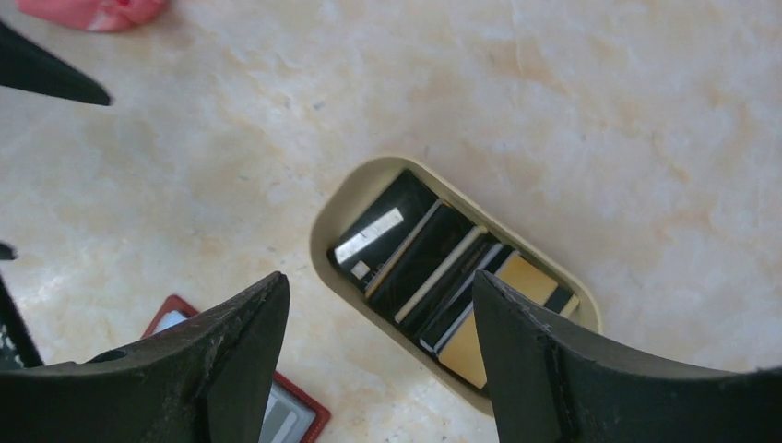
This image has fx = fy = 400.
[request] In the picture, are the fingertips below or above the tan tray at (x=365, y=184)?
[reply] below
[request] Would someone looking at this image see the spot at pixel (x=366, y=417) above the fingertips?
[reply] no
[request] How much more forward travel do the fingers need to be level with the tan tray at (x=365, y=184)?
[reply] 11.8 cm
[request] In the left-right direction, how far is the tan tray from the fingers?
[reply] left by 1.3 cm
